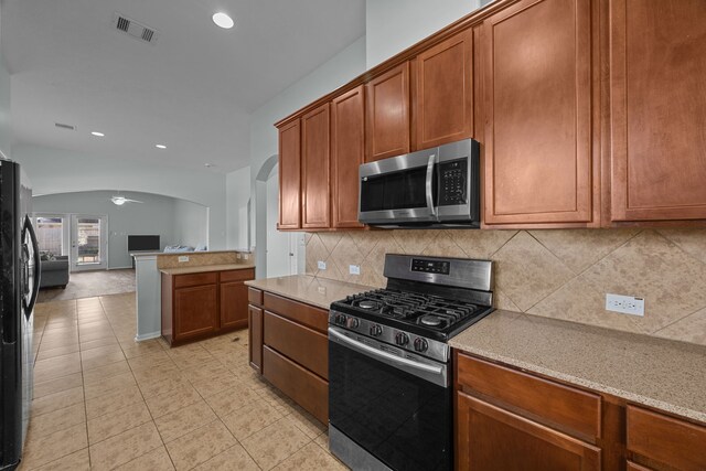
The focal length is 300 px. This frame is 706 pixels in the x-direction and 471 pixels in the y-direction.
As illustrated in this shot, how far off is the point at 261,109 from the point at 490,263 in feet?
12.0

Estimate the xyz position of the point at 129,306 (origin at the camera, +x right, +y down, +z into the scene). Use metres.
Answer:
(-4.19, 1.33, 5.56)

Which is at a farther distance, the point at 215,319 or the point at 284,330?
the point at 215,319

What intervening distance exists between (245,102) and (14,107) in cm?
318

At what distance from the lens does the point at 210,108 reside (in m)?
4.11

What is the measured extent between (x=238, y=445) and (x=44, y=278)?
8.25 meters

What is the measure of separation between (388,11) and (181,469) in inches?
129

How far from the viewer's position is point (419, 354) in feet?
4.39

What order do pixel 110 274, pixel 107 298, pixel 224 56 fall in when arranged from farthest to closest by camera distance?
1. pixel 110 274
2. pixel 107 298
3. pixel 224 56

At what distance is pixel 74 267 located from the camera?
1014 cm

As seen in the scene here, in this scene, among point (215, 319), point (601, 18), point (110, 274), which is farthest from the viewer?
point (110, 274)

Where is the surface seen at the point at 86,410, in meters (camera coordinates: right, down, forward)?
(-2.08, 1.37, 2.31)

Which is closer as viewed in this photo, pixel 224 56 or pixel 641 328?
pixel 641 328

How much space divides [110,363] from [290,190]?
2.69 metres

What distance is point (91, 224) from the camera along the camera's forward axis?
10.5 metres

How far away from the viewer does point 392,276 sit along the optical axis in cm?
217

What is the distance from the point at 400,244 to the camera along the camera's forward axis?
225cm

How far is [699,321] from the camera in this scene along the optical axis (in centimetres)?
119

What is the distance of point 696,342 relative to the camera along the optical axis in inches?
47.1

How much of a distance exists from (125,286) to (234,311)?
5496 millimetres

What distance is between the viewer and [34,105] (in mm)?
3977

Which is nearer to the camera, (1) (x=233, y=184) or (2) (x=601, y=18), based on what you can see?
(2) (x=601, y=18)

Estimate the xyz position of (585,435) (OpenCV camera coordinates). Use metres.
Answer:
(0.75, 0.65, 0.96)
